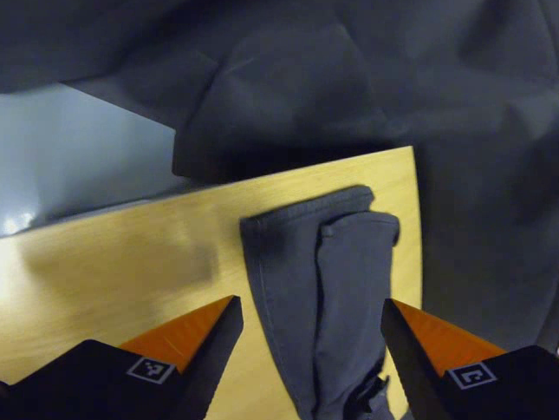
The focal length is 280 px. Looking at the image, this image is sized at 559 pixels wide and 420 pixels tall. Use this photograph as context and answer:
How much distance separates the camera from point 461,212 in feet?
1.64

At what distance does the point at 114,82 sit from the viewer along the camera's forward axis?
0.58m

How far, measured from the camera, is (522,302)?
396 mm

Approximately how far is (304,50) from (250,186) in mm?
440

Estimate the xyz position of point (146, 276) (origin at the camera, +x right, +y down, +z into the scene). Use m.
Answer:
(-0.096, 0.054, 0.177)

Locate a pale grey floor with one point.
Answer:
[22,147]

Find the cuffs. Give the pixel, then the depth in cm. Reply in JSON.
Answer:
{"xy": [325, 208], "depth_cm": 29.9}

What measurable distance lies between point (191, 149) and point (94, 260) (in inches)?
28.93

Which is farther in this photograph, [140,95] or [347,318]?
[140,95]

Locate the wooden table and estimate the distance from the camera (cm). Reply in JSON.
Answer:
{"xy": [107, 269], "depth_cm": 15.8}

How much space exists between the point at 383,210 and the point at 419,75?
1.076 feet

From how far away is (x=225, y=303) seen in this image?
0.14m

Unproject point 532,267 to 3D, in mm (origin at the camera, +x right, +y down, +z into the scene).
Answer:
(497, 150, 372)

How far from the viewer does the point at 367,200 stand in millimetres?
360

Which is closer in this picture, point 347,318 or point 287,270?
point 287,270

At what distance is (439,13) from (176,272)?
59.8 cm

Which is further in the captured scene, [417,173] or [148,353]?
[417,173]

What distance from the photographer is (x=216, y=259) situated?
0.712 ft

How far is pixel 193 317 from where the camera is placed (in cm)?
12.3

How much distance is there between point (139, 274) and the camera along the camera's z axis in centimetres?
17.4
